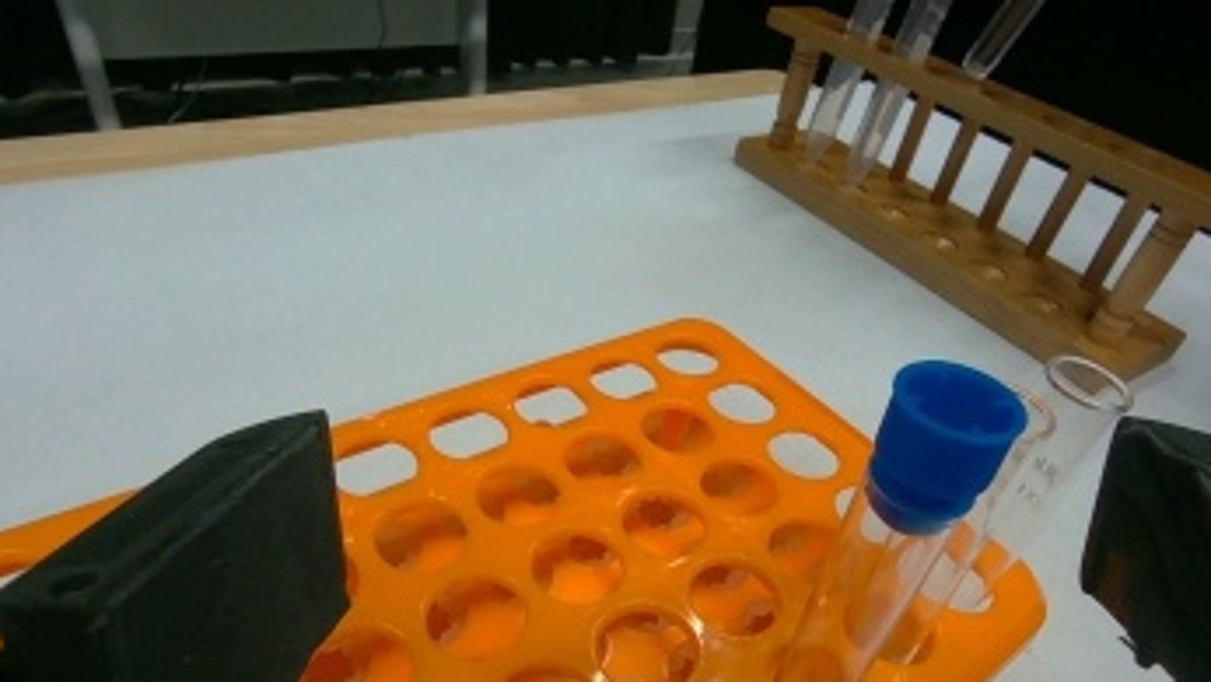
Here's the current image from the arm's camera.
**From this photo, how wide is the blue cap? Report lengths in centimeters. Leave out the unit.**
1.5

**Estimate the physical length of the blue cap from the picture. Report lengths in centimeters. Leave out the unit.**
2.3

